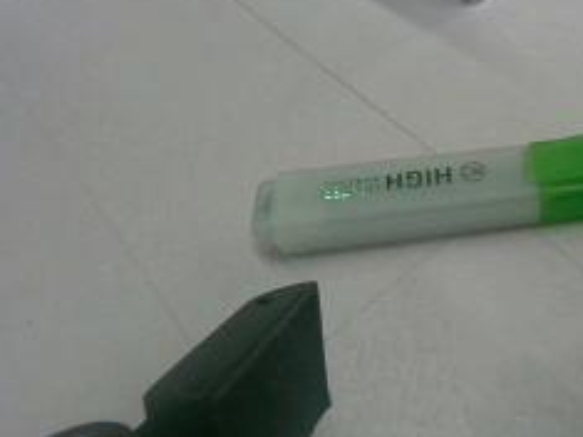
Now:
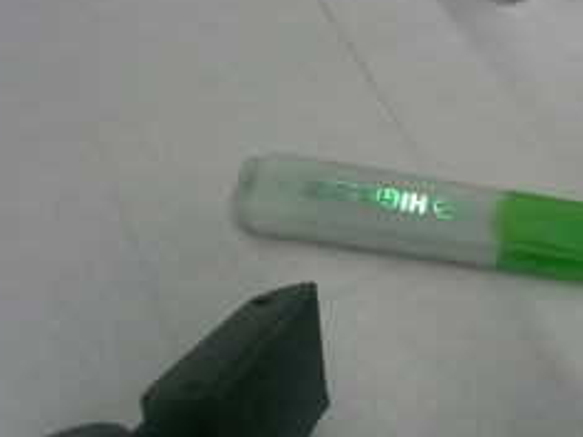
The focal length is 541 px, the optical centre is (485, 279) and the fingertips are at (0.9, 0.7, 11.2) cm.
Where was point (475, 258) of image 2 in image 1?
[517, 215]
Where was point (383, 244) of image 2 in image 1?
[418, 226]
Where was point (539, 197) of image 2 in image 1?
[563, 139]
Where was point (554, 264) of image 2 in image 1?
out of view
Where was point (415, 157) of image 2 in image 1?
[427, 149]
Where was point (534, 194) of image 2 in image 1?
[557, 139]
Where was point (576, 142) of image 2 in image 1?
[580, 94]
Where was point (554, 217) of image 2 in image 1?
out of view
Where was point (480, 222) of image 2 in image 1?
[511, 174]
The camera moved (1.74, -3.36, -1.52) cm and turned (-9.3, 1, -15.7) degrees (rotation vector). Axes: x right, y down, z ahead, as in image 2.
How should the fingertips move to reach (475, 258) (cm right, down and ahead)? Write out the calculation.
Match in image 1: (517, 215)
Lens distortion: small
With the camera's turn undone = (517, 215) rotated by (9.3, -1, 15.7) degrees = (537, 135)
Shift in y = 135 − 258 = -123 px
Pixels from centre = 135 − 279 = -144 px
Depth = (focal length × move down − pixels from centre × move ahead) ÷ shift = (541 × (-3.36) − (-144) × (-1.52)) ÷ (-123) = (-1817.76 − 218.88) ÷ (-123) = -2036.64 ÷ (-123) = 16.6 cm
Right of the camera = (x − centre x) × depth ÷ focal length = (475 − 485) × 16.6 ÷ 541 = -0.3 cm
Down from the camera = (y − centre y) × depth ÷ focal length = (258 − 279) × 16.6 ÷ 541 = -0.6 cm
Offset = (right, down, depth) − fingertips = (-0.3, -0.6, 16.6) − (0.9, 0.7, 11.2) = (-1.2, -1.3, 5.4) cm
Between the fingers? no
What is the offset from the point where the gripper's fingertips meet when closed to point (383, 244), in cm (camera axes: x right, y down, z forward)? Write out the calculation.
Match in image 1: (418, 226)
Lens distortion: small
With the camera's turn undone = (418, 226) rotated by (9.3, -1, 15.7) degrees = (436, 118)
Shift in y = 118 − 244 = -126 px
Pixels from centre = 118 − 279 = -161 px
Depth = (focal length × move down − pixels from centre × move ahead) ÷ shift = (541 × (-3.36) − (-161) × (-1.52)) ÷ (-126) = (-1817.76 − 244.72) ÷ (-126) = -2062.48 ÷ (-126) = 16.4 cm
Right of the camera = (x − centre x) × depth ÷ focal length = (383 − 485) × 16.4 ÷ 541 = -3.1 cm
Down from the camera = (y − centre y) × depth ÷ focal length = (244 − 279) × 16.4 ÷ 541 = -1.1 cm
Offset = (right, down, depth) − fingertips = (-3.1, -1.1, 16.4) − (0.9, 0.7, 11.2) = (-4.0, -1.8, 5.2) cm
Between the fingers? no
